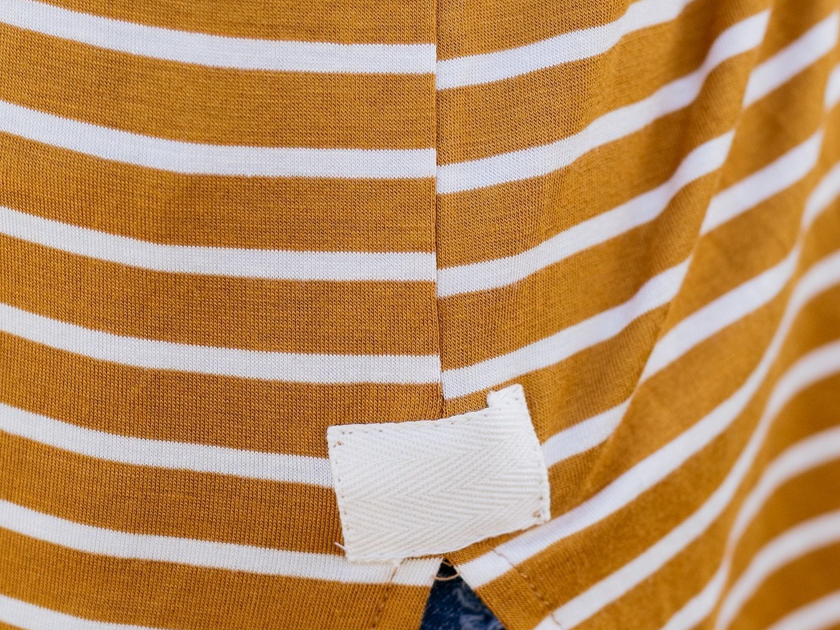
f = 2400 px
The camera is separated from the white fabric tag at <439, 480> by 48.5 cm.
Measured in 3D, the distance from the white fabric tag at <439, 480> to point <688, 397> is 7.7 cm.
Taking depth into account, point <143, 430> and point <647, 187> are 12.5 cm apart.
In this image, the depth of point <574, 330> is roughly 51.0 cm.
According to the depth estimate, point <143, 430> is 48.3 cm from the camera.
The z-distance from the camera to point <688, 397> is 53.6 cm.
